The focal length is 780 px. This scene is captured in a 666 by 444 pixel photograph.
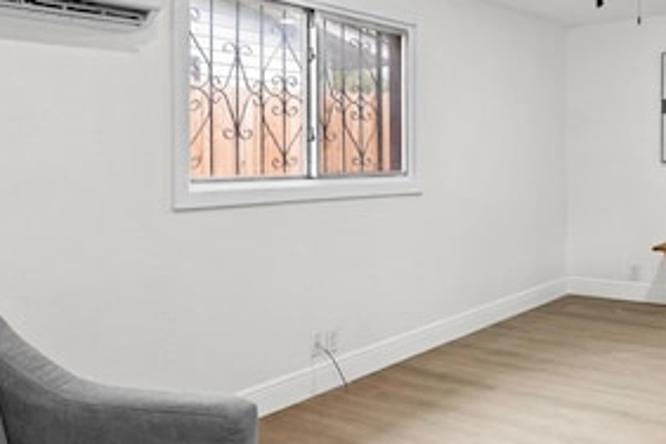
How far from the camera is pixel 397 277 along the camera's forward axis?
4660 mm

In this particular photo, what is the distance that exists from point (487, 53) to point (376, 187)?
5.28 ft

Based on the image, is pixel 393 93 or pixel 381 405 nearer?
pixel 381 405

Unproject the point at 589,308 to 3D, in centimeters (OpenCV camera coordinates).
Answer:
(200, 67, 594)

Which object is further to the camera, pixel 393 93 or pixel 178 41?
pixel 393 93

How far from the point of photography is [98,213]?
312cm

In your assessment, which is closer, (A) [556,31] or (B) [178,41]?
(B) [178,41]

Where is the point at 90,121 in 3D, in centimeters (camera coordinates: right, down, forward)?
(-91, -39, 308)

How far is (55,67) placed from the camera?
2950mm

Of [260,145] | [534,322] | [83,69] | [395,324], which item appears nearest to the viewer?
[83,69]

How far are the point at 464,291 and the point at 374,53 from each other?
5.76ft

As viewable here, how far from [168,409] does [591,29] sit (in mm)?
5328

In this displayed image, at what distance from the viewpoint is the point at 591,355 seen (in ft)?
15.3

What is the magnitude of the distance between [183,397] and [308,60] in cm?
247

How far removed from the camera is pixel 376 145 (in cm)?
463

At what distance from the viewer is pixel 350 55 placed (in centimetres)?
440

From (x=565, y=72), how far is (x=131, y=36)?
4.25 m

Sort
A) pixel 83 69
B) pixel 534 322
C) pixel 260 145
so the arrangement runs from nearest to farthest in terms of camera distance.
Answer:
pixel 83 69 < pixel 260 145 < pixel 534 322

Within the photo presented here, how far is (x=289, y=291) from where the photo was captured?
3939 mm

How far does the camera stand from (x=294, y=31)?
4034mm

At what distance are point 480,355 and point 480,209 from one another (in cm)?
109

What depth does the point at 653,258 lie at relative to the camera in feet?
19.6

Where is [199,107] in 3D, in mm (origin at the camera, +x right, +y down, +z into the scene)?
(-600, -532, 3625)
